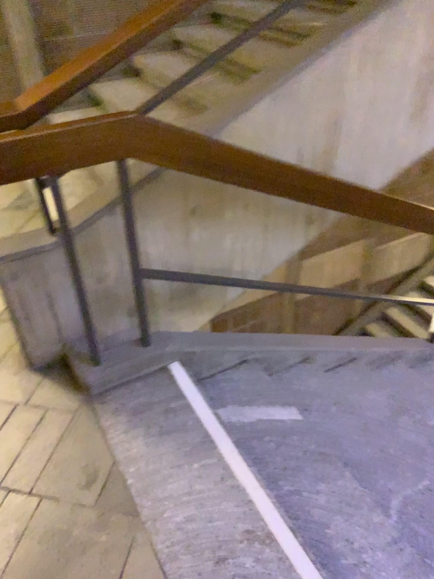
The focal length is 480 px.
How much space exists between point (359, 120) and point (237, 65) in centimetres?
120

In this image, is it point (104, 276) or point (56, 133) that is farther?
point (104, 276)

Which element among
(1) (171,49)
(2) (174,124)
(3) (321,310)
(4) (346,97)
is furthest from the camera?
(1) (171,49)

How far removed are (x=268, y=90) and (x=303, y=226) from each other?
2.09ft

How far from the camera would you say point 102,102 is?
3.24 meters

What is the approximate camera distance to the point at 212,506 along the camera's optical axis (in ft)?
4.57

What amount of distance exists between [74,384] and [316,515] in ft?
3.09

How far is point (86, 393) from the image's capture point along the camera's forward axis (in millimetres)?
1738

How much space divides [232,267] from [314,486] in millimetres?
905

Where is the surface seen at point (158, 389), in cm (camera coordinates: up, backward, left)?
(-38, -176, 21)

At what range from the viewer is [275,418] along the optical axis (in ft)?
5.97

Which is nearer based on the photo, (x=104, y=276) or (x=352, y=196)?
(x=104, y=276)

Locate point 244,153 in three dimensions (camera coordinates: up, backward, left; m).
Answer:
(0.42, -1.58, -0.09)

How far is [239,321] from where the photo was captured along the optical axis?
2.18 meters

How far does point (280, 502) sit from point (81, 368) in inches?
32.4

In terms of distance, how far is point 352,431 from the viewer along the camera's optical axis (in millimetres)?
1979

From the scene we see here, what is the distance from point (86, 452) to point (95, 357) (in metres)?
0.38

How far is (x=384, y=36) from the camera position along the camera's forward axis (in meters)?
1.81

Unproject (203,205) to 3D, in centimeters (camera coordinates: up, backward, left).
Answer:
(29, -182, 5)

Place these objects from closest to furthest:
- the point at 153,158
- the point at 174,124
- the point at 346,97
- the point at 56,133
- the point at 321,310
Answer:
the point at 56,133 < the point at 153,158 < the point at 174,124 < the point at 346,97 < the point at 321,310

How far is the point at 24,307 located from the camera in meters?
1.68

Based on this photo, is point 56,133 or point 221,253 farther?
point 221,253

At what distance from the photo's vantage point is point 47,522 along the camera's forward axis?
1.36 m
